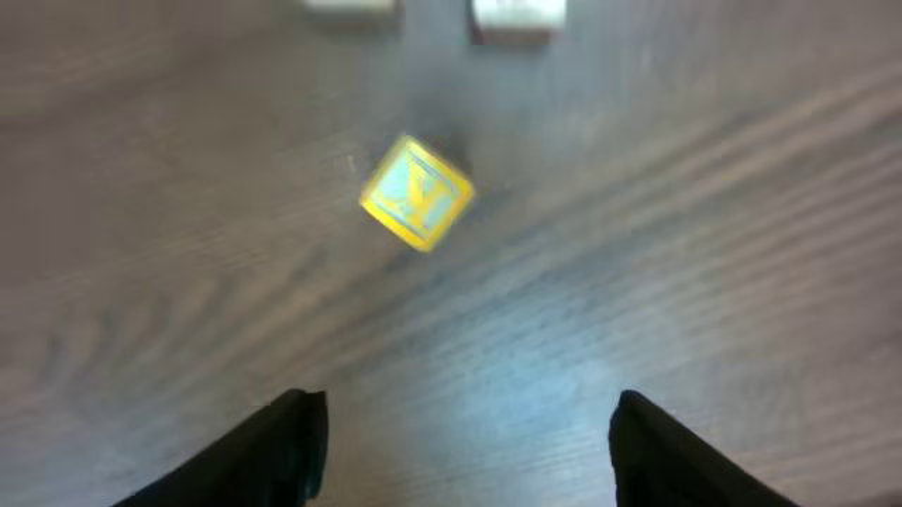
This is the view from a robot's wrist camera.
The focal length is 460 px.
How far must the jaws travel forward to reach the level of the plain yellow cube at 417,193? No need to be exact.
Looks like 8 centimetres.

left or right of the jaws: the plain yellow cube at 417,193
Left, I think.

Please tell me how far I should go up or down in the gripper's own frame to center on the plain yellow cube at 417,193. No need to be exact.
It's 2 centimetres up.

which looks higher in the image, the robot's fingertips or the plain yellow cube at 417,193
The plain yellow cube at 417,193 is higher in the image.

